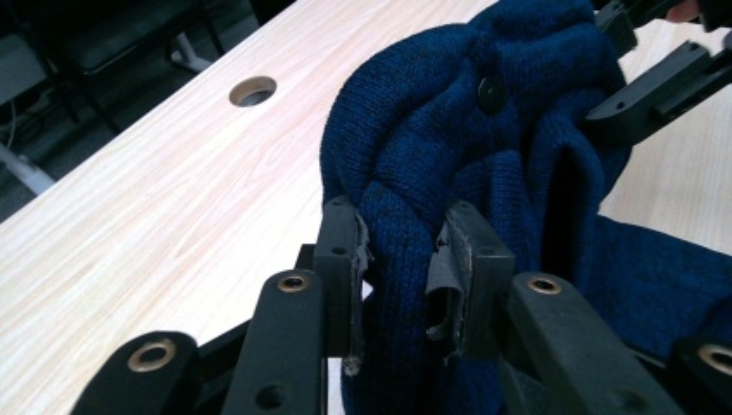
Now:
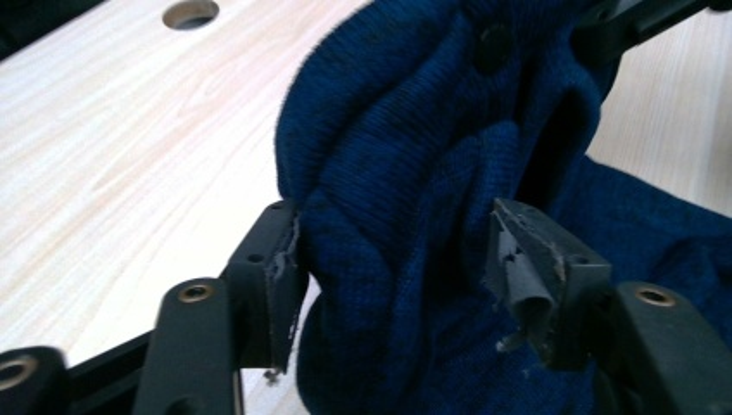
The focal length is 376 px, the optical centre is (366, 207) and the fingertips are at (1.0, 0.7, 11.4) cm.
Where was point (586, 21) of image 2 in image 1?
[603, 113]
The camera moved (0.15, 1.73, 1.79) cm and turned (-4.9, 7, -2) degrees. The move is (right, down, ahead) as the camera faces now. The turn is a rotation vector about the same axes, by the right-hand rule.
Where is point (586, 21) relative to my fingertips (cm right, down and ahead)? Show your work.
In image 1: (603, 113)
Lens distortion: small
Without the rotation = (603, 113) rotated by (4.9, -7, 2) degrees = (551, 93)
Disparity in y = 93 − 21 = 72 px
Pixels from centre = 93 − 207 = -114 px
Depth = (focal length × move down − pixels from centre × move ahead) / disparity = (376 × 1.73 − (-114) × 1.79) / 72 = (650.48 − (-204.06)) / 72 = 854.54 / 72 = 11.9 cm
Right of the camera = (x − centre x) × depth / focal length = (586 − 366) × 11.9 / 376 = 7.0 cm
Down from the camera = (y − centre y) × depth / focal length = (21 − 207) × 11.9 / 376 = -5.9 cm
Offset = (right, down, depth) − fingertips = (7.0, -5.9, 11.9) − (1.0, 0.7, 11.4) = (6.0, -6.6, 0.5) cm
Between the fingers? no
